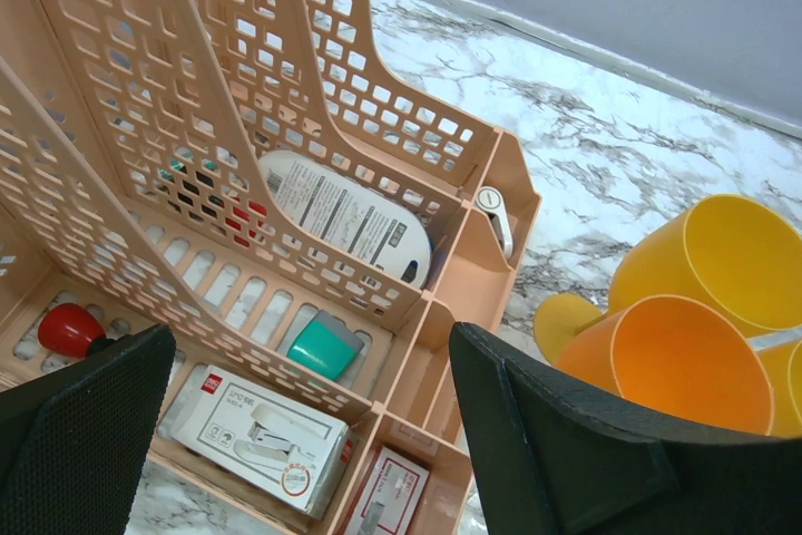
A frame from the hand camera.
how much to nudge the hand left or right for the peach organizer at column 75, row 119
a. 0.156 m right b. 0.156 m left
b
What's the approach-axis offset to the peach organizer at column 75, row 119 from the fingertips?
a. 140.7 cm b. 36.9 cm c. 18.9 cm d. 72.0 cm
c
